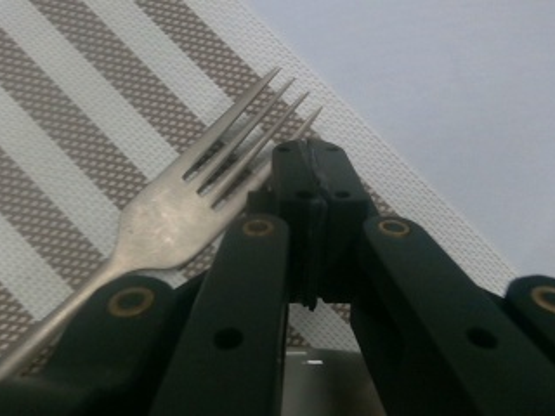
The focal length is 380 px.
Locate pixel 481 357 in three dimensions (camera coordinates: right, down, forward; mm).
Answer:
(27, 20, 50)

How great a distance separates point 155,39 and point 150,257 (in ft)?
0.216

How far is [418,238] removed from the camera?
7.6cm

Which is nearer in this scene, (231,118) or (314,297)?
(314,297)

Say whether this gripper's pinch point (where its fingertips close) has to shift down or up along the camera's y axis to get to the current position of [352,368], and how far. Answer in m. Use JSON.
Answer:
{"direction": "down", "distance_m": 0.045}

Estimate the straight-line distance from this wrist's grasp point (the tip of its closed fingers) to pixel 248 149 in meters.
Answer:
0.019

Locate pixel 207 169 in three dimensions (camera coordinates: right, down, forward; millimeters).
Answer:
(-20, -11, 107)

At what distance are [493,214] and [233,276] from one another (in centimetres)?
9.2

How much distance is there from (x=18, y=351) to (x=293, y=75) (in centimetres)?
10.7

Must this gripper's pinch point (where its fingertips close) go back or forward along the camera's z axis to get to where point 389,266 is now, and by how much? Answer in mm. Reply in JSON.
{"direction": "back", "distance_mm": 40}

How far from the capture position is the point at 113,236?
10.2 centimetres

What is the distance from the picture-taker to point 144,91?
0.363 feet

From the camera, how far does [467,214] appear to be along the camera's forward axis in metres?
0.116

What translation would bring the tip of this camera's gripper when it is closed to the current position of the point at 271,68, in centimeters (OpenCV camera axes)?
(-0.7, -3.9, 0.9)

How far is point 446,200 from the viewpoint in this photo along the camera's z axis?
0.116 m

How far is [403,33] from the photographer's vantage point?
125mm

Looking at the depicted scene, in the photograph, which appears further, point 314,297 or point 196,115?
point 196,115

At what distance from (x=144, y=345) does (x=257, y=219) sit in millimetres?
35

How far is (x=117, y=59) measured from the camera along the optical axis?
11.1 centimetres

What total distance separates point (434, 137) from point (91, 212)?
105 millimetres

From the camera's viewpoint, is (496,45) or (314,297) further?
(496,45)

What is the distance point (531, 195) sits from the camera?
0.392ft

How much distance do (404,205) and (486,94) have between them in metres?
0.049

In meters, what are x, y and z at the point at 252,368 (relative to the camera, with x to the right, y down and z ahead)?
(-0.003, 0.021, 0.049)

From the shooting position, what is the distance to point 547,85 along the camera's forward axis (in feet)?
0.419
